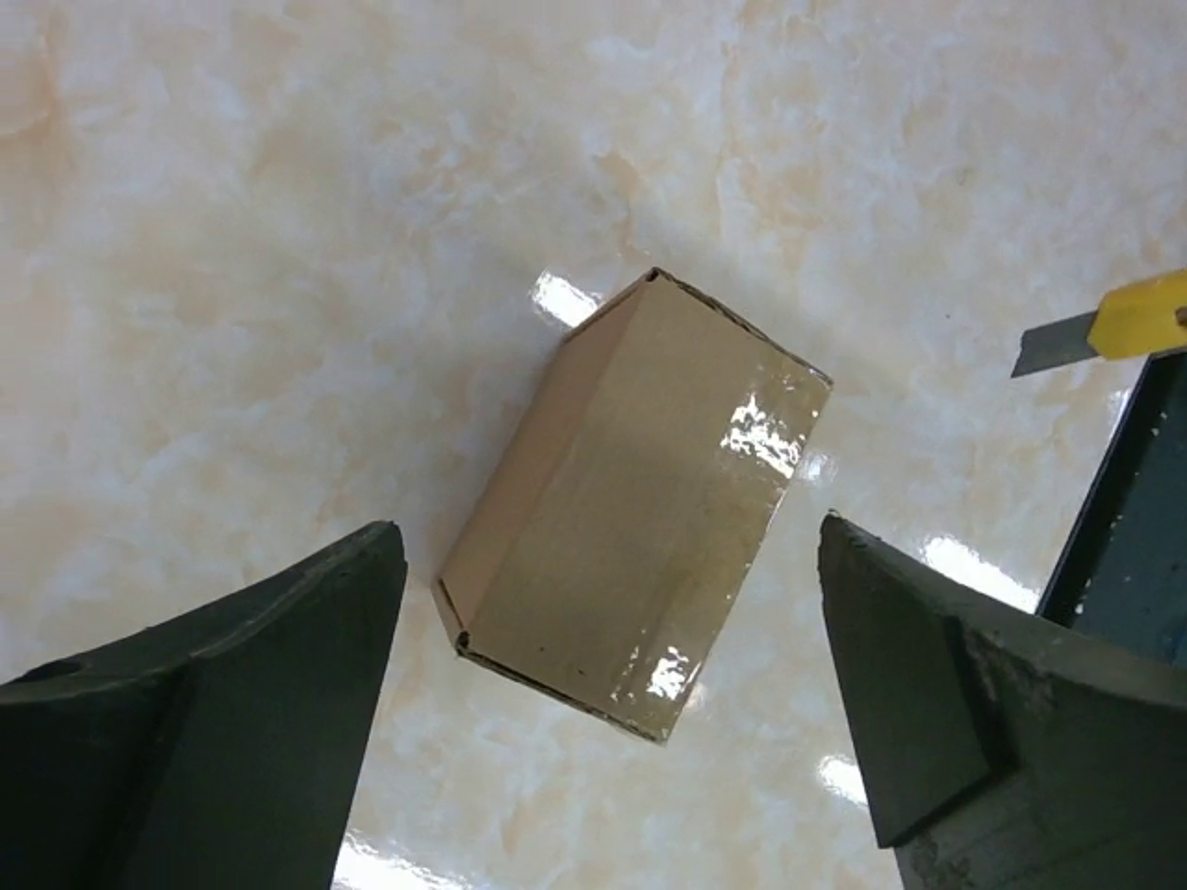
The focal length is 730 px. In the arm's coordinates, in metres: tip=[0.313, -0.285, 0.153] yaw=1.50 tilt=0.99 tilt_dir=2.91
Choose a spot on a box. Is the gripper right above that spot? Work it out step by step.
Box: at (596, 570)
Going straight down, the gripper lands at: (577, 535)
Offset right in the image ≈ 0.006 m
Offset up in the image ≈ -0.009 m
Image right, in the arm's axes = (cos(yaw), sin(yaw)) = (cos(1.50), sin(1.50)) = (0.071, 0.997)
Image up, in the arm's axes = (-sin(yaw), cos(yaw)) = (-0.997, 0.071)
Move = offset right × image right + offset up × image up = 0.006 × (0.071, 0.997) + (-0.009) × (-0.997, 0.071) = (0.009, 0.005) m
Target = tip + move = (0.313, -0.285) + (0.009, 0.005) = (0.322, -0.280) m
Length of the move = √(0.009² + 0.005²) = 0.010 m
Lined up (within 0.02 m)? 0.010 < 0.02, so yes
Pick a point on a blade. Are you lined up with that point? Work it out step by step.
Blade: at (1058, 343)
Going straight down, the gripper lands at: (577, 535)
Offset right in the image ≈ 0.122 m
Offset up in the image ≈ 0.050 m
Image right, in the arm's axes = (cos(yaw), sin(yaw)) = (cos(1.50), sin(1.50)) = (0.071, 0.997)
Image up, in the arm's axes = (-sin(yaw), cos(yaw)) = (-0.997, 0.071)
Move = offset right × image right + offset up × image up = 0.122 × (0.071, 0.997) + 0.050 × (-0.997, 0.071) = (-0.041, 0.125) m
Target = tip + move = (0.313, -0.285) + (-0.041, 0.125) = (0.272, -0.160) m
Length of the move = √((-0.041)² + 0.125²) = 0.132 m
Lined up (within 0.02 m)? 0.132 ≥ 0.02, so no
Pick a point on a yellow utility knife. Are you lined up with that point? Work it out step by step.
Yellow utility knife: at (1139, 319)
Going straight down, the gripper lands at: (577, 535)
Offset right in the image ≈ 0.130 m
Offset up in the image ≈ 0.052 m
Image right, in the arm's axes = (cos(yaw), sin(yaw)) = (cos(1.50), sin(1.50)) = (0.071, 0.997)
Image up, in the arm's axes = (-sin(yaw), cos(yaw)) = (-0.997, 0.071)
Move = offset right × image right + offset up × image up = 0.130 × (0.071, 0.997) + 0.052 × (-0.997, 0.071) = (-0.043, 0.133) m
Target = tip + move = (0.313, -0.285) + (-0.043, 0.133) = (0.270, -0.152) m
Length of the move = √((-0.043)² + 0.133²) = 0.140 m
Lined up (within 0.02 m)? 0.140 ≥ 0.02, so no
